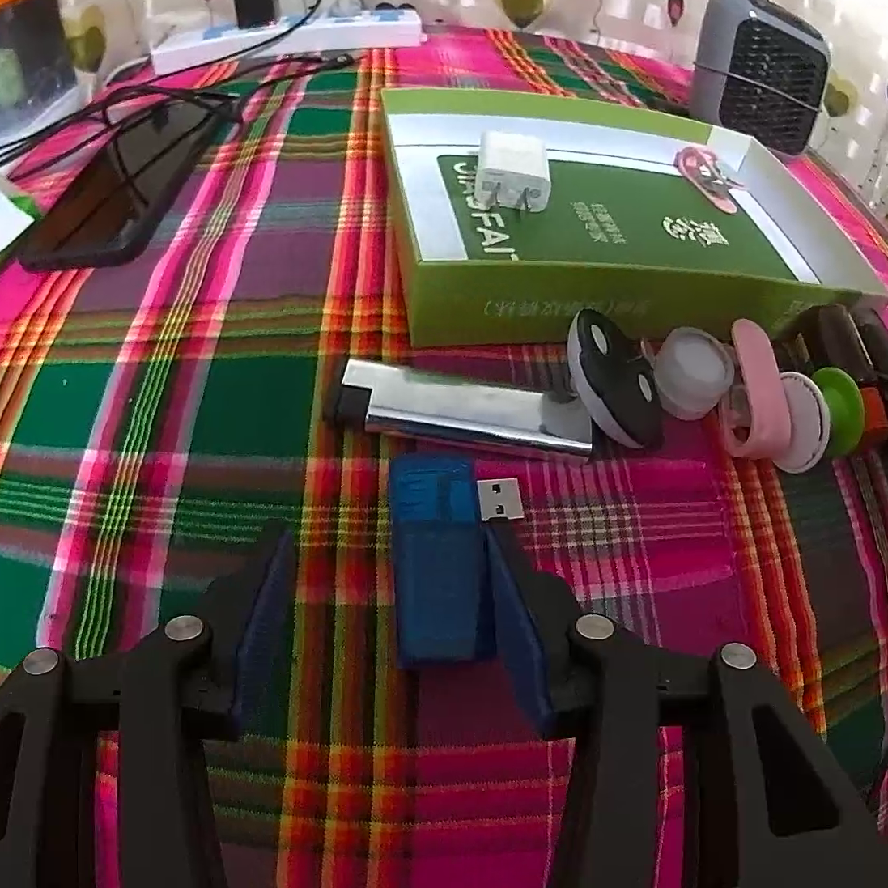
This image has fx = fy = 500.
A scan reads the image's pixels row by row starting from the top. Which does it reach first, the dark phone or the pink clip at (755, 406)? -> the dark phone
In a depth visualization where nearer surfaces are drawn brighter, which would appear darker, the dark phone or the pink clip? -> the dark phone
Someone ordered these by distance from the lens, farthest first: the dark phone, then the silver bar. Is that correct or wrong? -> correct
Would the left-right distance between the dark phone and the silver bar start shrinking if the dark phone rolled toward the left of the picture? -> no
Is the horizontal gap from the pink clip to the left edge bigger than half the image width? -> yes
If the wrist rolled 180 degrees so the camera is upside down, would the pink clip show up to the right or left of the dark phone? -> left
